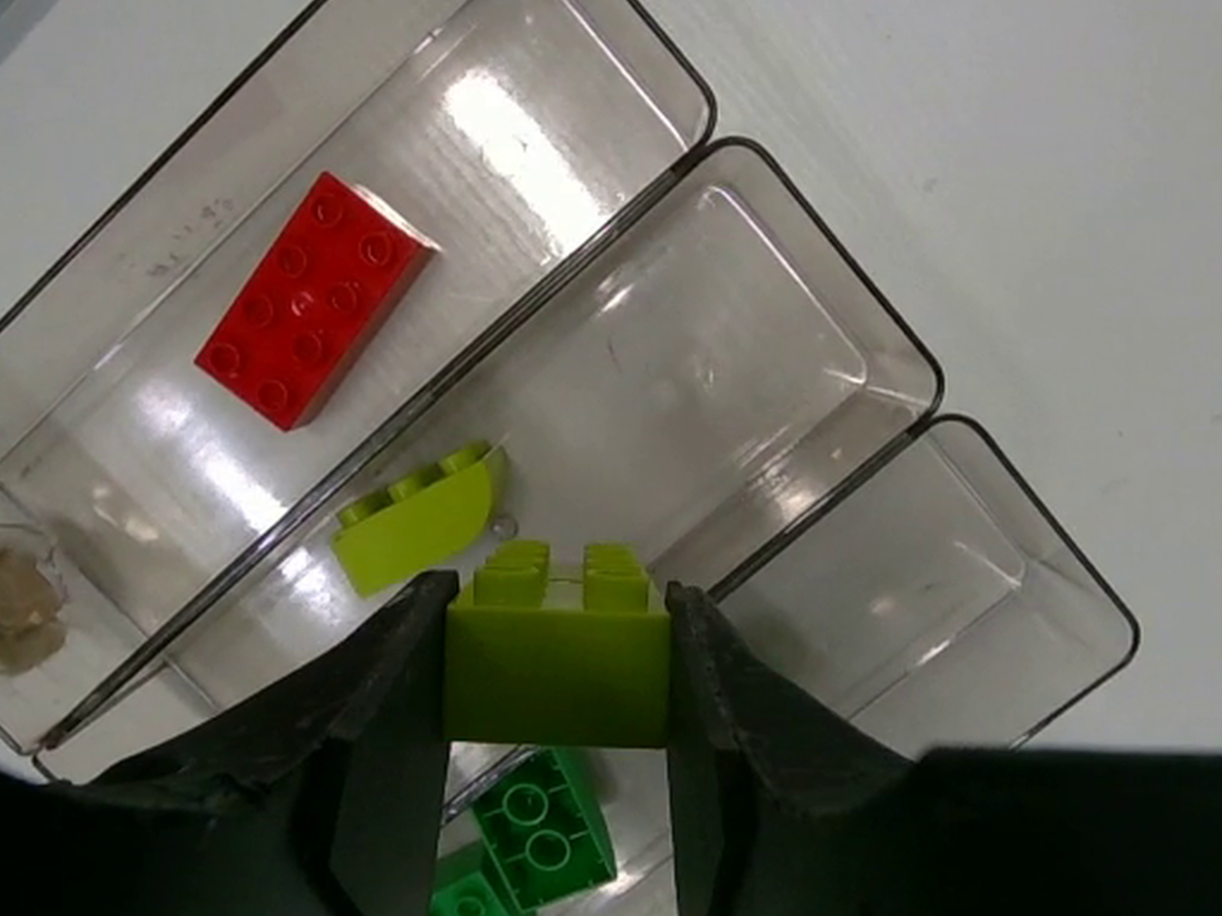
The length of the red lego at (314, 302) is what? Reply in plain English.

It's about 62 millimeters long.

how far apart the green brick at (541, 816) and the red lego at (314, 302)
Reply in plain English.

roughly 158 millimeters

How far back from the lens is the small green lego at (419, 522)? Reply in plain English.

It's roughly 246 millimeters from the lens.

